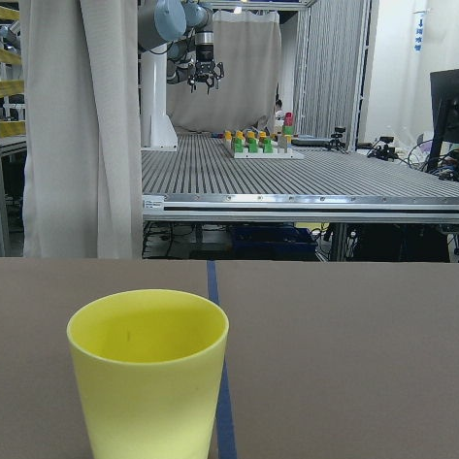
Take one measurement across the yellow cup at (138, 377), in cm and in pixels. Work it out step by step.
Physical span ≈ 6.5 cm
Opposite edges: (76, 377), (220, 377)
Span in pixels = 220 - 76 = 144 px
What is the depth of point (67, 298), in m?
0.451
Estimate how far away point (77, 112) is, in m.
1.021
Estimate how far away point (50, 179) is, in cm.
103.1
